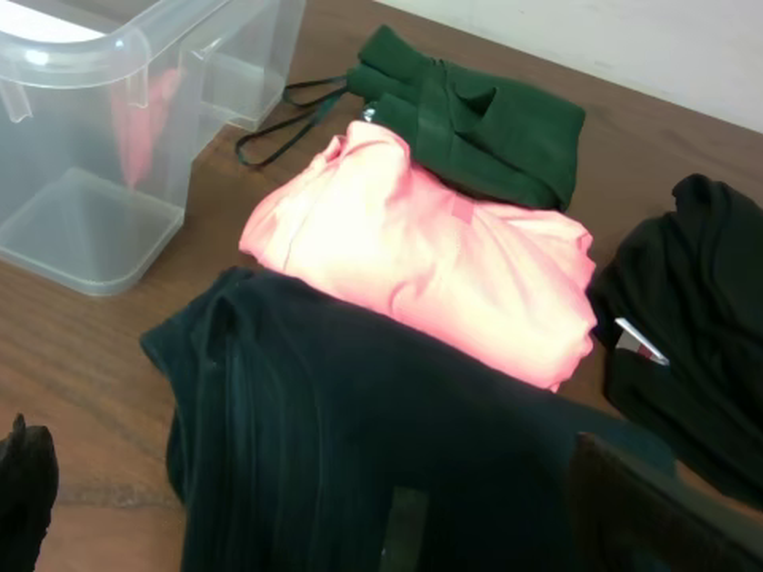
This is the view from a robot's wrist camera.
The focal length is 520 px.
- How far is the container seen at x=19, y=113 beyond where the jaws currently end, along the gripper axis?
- About 11.1 cm
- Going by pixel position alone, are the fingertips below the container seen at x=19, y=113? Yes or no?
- Yes
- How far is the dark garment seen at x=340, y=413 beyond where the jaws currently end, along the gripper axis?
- About 7.4 cm
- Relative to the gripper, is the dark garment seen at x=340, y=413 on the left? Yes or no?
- No
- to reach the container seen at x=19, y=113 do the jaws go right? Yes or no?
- No
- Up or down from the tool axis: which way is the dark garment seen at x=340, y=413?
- Down
